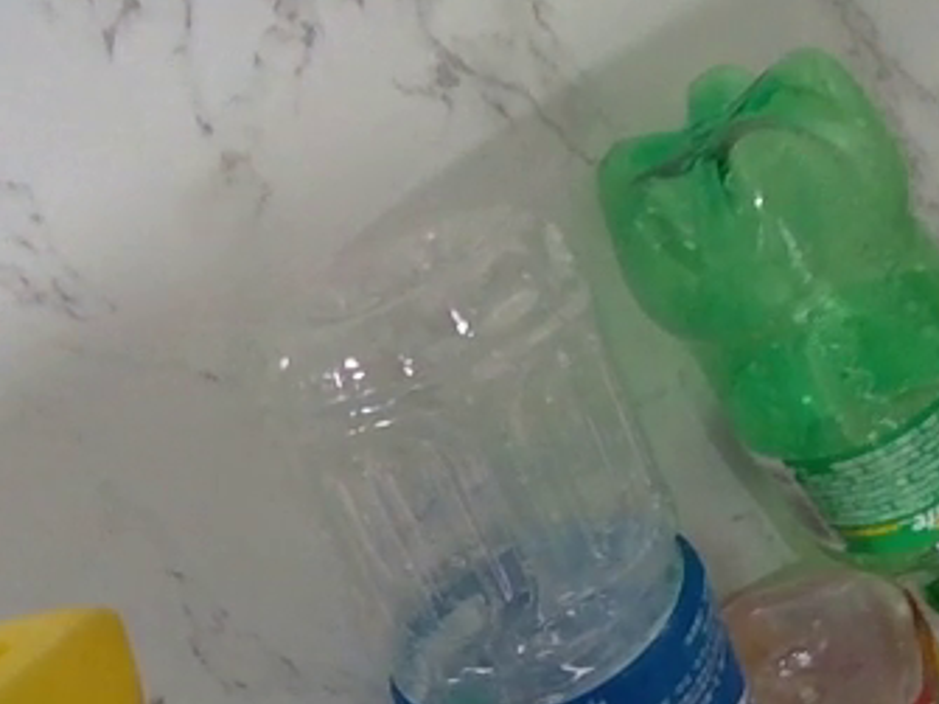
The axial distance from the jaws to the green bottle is 4.8in.
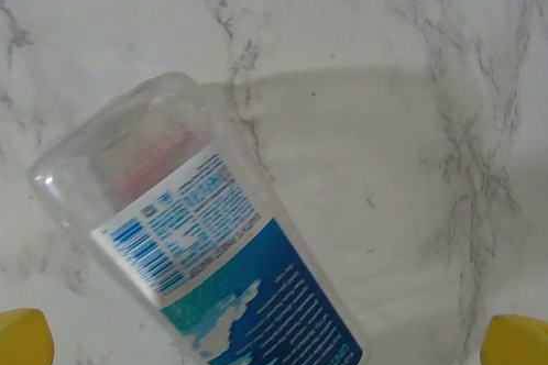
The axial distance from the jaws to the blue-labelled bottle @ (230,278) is 0.9in.
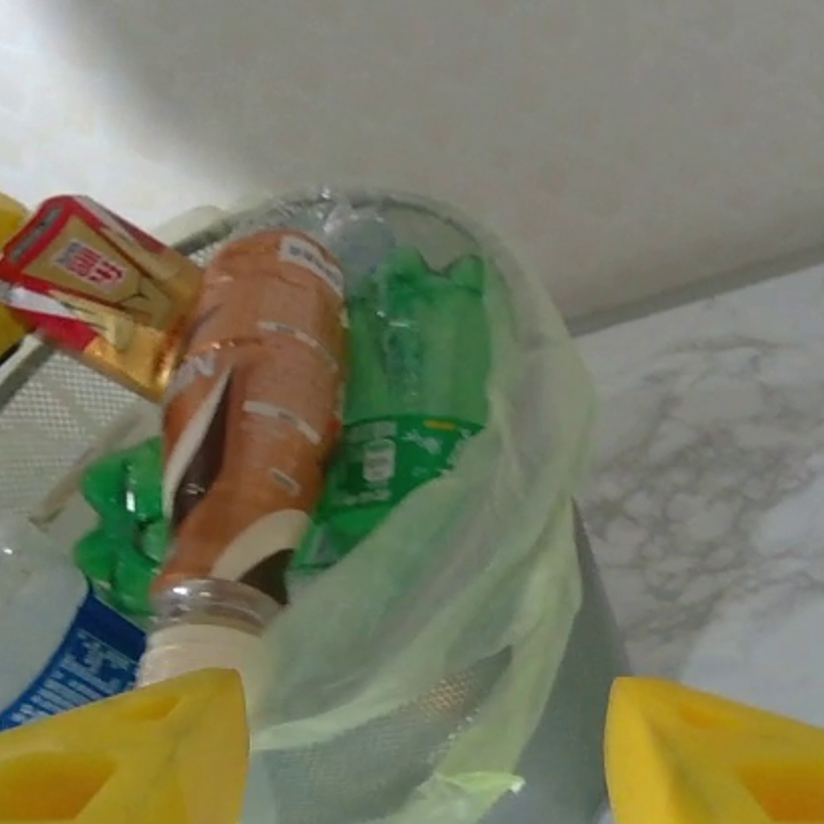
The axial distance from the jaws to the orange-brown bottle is 5.4in.
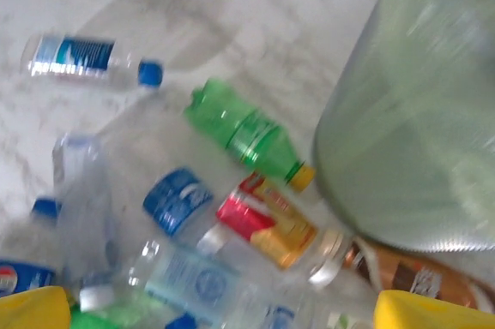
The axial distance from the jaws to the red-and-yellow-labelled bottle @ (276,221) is 8.1in.
